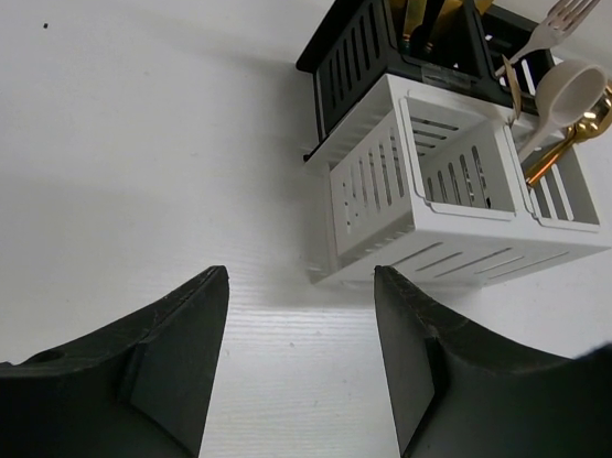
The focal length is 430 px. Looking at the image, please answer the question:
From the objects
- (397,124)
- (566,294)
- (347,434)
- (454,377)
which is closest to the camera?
(454,377)

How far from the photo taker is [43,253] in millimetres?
272

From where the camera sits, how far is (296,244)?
349 mm

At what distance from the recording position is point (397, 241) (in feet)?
0.85

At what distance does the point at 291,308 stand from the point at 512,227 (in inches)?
6.51

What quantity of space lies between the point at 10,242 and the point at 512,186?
1.052ft

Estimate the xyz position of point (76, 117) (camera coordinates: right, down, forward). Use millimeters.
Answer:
(-164, -80, 309)

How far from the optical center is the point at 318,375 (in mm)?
320

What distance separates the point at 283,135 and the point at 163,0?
0.16 m

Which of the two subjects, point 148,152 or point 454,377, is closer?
point 454,377

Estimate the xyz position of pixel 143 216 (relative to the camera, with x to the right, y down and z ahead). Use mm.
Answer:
(-114, -9, 306)

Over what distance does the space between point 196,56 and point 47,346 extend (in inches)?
9.92

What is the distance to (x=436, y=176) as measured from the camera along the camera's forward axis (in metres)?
0.35

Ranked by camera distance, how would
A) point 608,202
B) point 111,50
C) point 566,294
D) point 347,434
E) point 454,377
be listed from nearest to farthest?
point 454,377 → point 347,434 → point 111,50 → point 566,294 → point 608,202

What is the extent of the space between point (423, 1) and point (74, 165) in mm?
281

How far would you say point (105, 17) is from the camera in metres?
0.34

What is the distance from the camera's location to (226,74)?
14.81 inches

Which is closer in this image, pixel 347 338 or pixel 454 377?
pixel 454 377

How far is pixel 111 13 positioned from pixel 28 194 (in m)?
0.17

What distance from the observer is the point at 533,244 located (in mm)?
282

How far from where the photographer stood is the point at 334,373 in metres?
0.33

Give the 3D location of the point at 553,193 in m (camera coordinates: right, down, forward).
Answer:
(0.202, -0.029, 0.346)

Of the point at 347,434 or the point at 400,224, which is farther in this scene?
the point at 347,434
